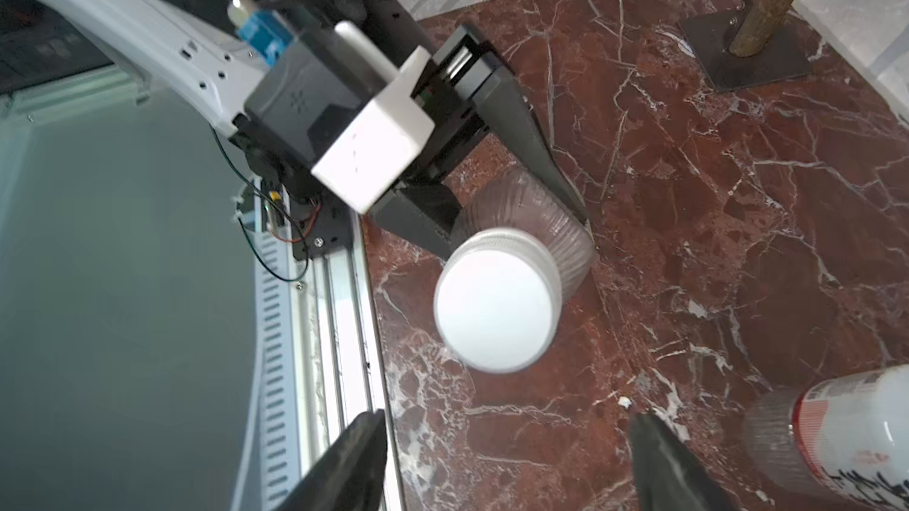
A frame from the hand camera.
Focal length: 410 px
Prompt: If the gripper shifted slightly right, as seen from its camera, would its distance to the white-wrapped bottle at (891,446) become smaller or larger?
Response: smaller

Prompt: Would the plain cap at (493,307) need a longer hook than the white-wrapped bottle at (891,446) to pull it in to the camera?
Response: no

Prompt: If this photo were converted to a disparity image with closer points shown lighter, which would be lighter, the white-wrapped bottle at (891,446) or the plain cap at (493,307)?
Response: the plain cap

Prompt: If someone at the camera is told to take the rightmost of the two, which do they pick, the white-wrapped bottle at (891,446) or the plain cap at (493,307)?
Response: the white-wrapped bottle

